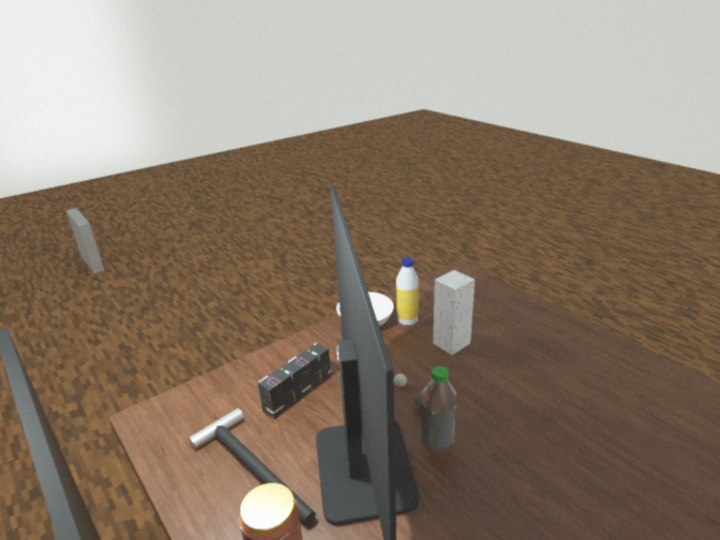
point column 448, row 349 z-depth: 1286 mm
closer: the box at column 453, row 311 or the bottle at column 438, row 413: the bottle
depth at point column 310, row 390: 1185 mm
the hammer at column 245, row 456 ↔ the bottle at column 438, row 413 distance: 372 mm
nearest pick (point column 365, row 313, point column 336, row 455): point column 365, row 313
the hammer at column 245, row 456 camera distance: 1007 mm
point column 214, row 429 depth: 1075 mm
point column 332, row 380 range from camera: 1221 mm
